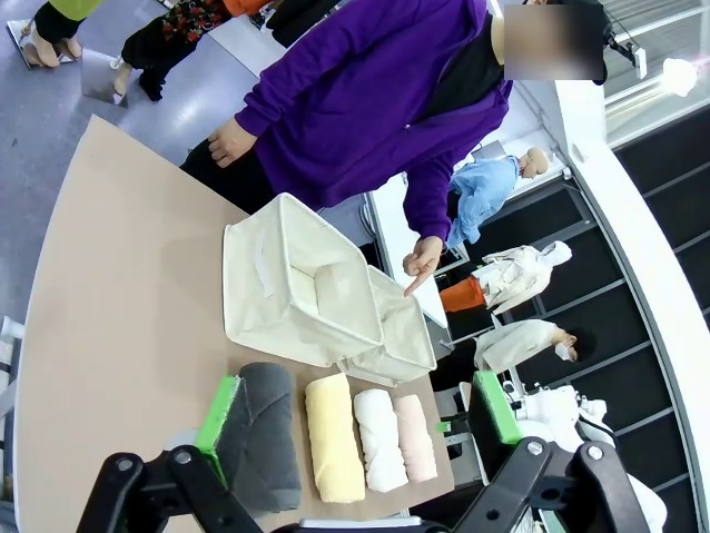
Which sits in front relative to the camera, the surface at (317, 266) or the surface at (87, 66)?
The surface at (317, 266)
Estimate how far from the lens the surface at (638, 420) is. No need to be exact.
Approximately 3.3 meters
Can you tell how far the surface at (403, 238) is from the camera? No need to be exact.
Approximately 1.8 meters
Report the depth value at the surface at (263, 56). No need to be exact.
Approximately 3.0 meters
How far off is the surface at (132, 119) from whoever took this picture? No need to be exact.
Approximately 1.7 meters
Taking depth into account, what's the distance between the surface at (263, 56) and the surface at (403, 238)? No need to be exact.
Approximately 2.2 meters
Q: distance between the surface at (317, 266) and the surface at (187, 125)? No need to be exact.
Approximately 1.7 meters
What is the depth value of the surface at (187, 125)? No need to be exact.
Approximately 2.1 meters
